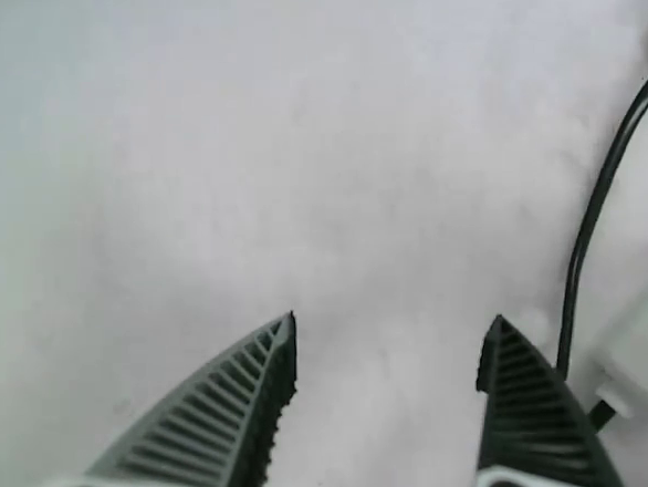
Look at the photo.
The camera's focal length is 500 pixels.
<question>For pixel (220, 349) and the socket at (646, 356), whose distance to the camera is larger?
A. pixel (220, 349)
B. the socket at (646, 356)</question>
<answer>A</answer>
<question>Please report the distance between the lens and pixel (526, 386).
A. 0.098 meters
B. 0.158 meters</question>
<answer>A</answer>
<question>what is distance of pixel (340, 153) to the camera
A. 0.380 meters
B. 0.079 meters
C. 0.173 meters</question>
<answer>C</answer>
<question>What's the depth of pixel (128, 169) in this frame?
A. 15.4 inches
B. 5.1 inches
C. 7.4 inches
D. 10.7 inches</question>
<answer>C</answer>
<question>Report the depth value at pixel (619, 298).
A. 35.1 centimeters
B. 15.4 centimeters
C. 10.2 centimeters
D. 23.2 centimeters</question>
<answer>B</answer>
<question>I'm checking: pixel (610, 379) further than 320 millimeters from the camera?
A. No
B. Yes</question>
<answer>A</answer>
